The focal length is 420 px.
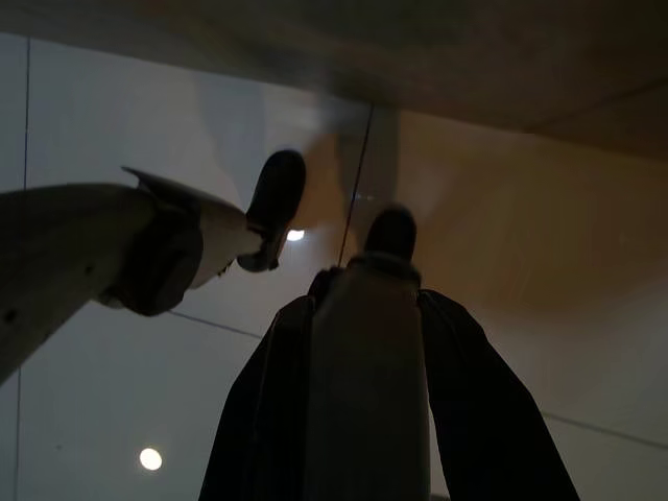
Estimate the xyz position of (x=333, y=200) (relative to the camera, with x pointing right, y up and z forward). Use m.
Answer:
(-0.001, 0.059, 0.594)

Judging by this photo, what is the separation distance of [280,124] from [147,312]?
39.9 centimetres

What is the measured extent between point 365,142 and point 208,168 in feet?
0.749

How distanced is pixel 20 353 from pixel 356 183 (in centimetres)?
46.2

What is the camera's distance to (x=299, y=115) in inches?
23.04

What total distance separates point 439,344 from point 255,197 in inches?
19.41

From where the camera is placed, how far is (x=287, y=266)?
25.08 inches

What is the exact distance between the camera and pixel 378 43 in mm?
263

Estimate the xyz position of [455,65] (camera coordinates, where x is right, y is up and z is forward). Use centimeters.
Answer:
(8.0, 11.6, 27.8)

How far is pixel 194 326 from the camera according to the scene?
0.686 meters

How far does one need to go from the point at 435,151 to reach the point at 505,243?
157 millimetres

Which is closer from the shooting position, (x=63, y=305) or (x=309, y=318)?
(x=309, y=318)

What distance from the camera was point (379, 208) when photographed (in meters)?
0.590

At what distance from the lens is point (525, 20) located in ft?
0.615

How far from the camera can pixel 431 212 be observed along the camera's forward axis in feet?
1.892

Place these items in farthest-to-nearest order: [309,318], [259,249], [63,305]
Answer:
[259,249] > [63,305] > [309,318]

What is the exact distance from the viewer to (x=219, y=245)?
0.350 metres

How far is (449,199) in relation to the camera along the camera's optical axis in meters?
0.571

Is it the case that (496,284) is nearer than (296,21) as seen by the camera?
No

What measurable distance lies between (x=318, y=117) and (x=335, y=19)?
35.1 cm

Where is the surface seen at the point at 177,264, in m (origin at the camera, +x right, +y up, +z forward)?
(-0.100, -0.014, 0.270)

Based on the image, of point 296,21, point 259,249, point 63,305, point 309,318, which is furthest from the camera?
point 259,249
